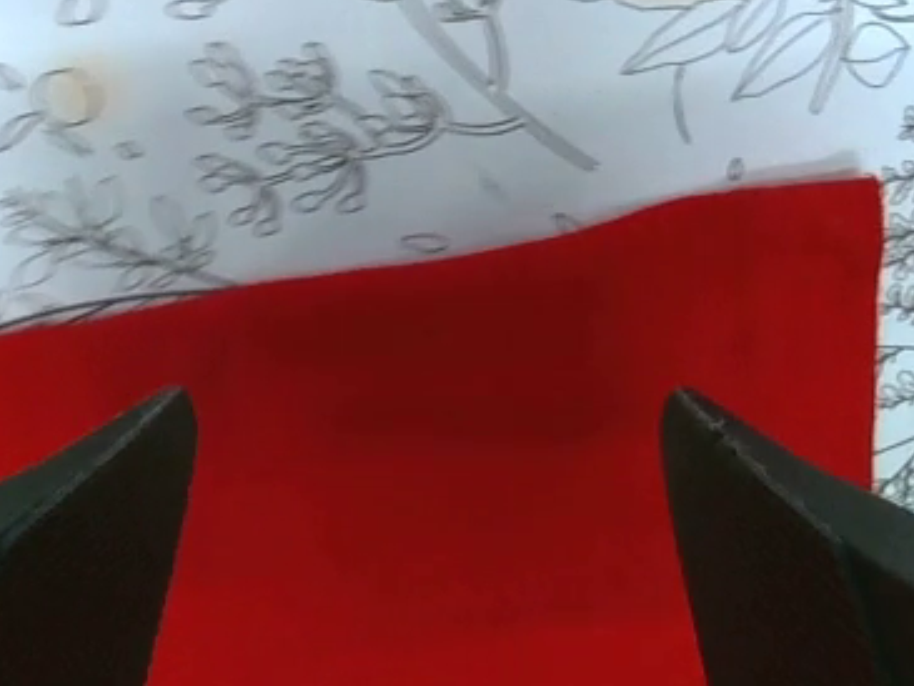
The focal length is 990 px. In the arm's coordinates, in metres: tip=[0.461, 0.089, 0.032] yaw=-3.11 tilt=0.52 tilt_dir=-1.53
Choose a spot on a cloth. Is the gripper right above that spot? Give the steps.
Cloth: pixel (429, 662)
Going straight down, the gripper lands at: (426, 365)
Error right in the picture ≈ 0.001 m
Error up in the picture ≈ -0.063 m
Picture right, in the arm's axes = (cos(yaw), sin(yaw)) = (cos(-3.11), sin(-3.11)) = (-1.000, -0.032)
Picture up, in the arm's axes = (-sin(yaw), cos(yaw)) = (0.032, -1.000)
Move = error right × picture right + error up × picture up = 0.001 × (-1.000, -0.032) + (-0.063) × (0.032, -1.000) = (-0.003, 0.063) m
New position = tip + move = (0.461, 0.089) + (-0.003, 0.063) = (0.458, 0.152) m
Length of the move = √((-0.003)² + 0.063²) = 0.063 m
Lined up (within 0.02 m)? 0.063 ≥ 0.02, so no
